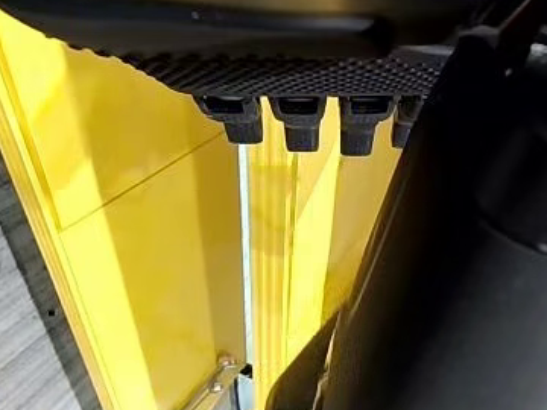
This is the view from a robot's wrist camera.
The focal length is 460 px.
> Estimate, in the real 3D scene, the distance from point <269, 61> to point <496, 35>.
4 cm
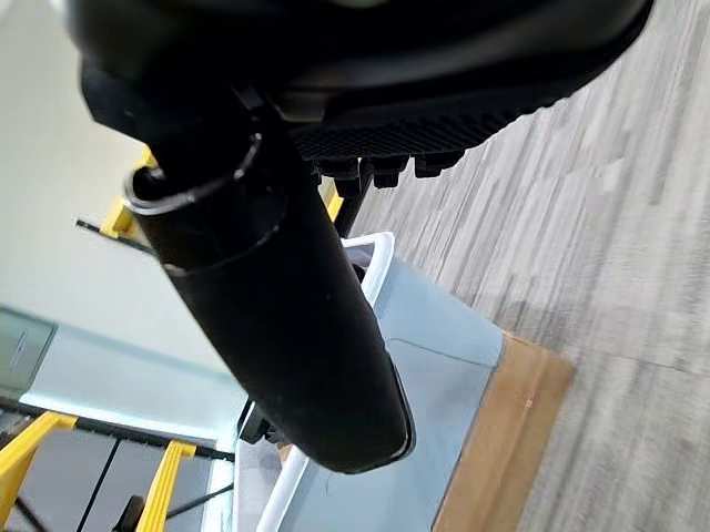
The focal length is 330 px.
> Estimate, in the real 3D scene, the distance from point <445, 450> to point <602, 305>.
39 cm
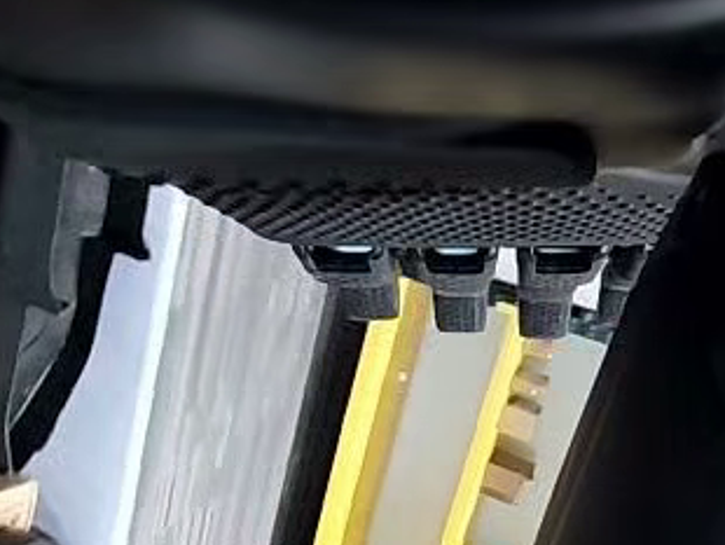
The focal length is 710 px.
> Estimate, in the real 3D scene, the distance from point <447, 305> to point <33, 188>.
33 cm
